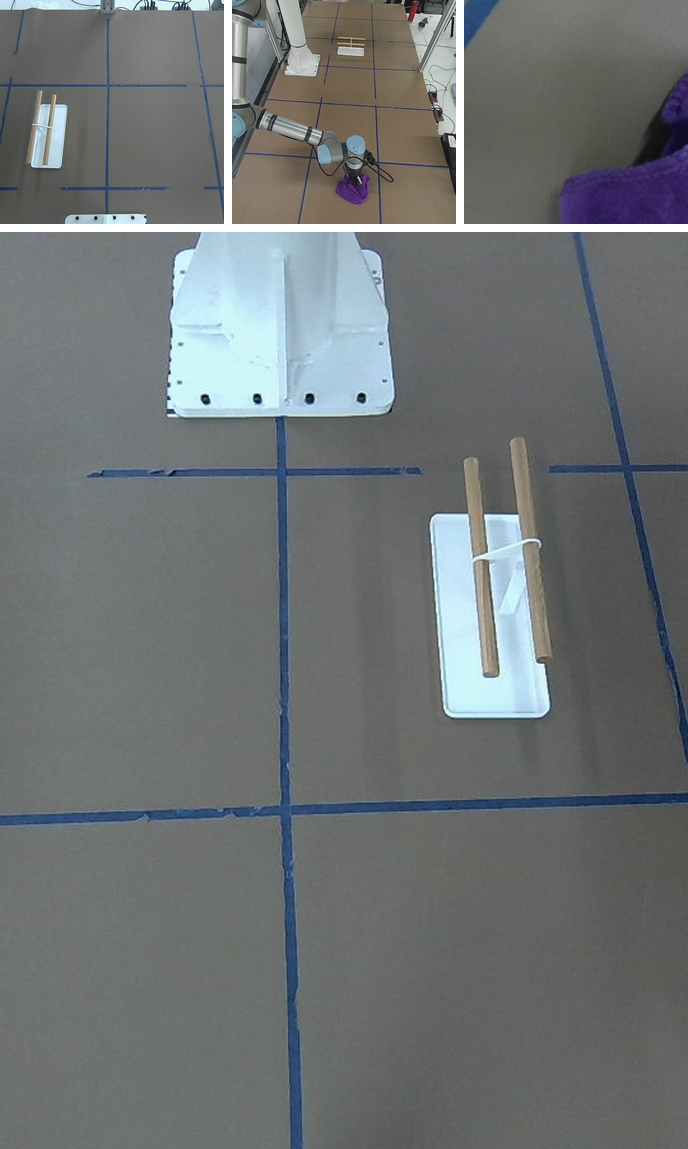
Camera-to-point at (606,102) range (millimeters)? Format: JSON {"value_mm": 178}
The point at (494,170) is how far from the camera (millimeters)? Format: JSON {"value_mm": 181}
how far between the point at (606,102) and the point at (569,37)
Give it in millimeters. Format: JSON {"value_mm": 33}
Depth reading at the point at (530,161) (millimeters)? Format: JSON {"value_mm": 181}
